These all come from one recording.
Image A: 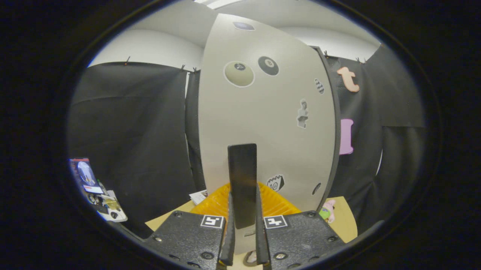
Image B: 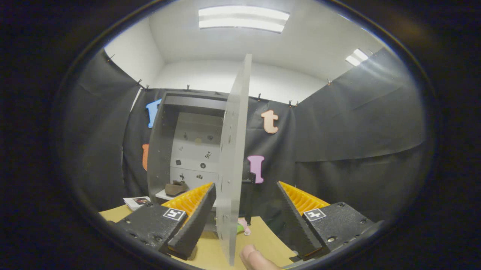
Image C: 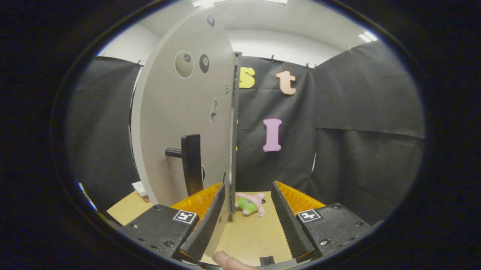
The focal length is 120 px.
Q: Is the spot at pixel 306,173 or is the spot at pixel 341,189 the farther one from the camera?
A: spot at pixel 306,173
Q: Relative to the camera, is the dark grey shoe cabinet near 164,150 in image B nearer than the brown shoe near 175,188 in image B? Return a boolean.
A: false
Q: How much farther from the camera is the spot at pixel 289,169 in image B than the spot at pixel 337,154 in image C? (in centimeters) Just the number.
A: 43.9
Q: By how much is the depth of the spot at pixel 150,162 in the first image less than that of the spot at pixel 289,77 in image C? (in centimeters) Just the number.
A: 16.6
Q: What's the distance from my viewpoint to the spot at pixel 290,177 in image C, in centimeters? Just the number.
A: 111.5
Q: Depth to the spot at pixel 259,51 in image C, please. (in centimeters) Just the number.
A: 95.7
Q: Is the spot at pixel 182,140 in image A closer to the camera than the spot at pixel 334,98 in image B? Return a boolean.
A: false
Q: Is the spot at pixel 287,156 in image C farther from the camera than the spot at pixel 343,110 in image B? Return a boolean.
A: true
